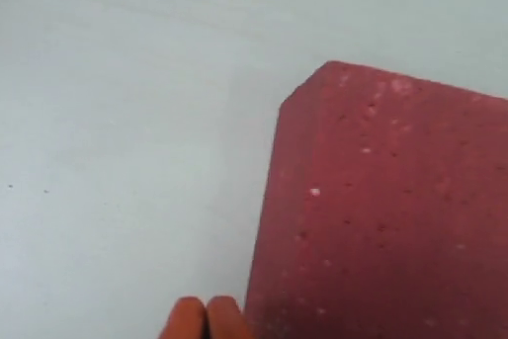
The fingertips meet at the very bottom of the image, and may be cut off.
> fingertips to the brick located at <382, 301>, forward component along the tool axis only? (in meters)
0.032
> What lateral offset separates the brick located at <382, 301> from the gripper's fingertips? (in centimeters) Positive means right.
+5.5
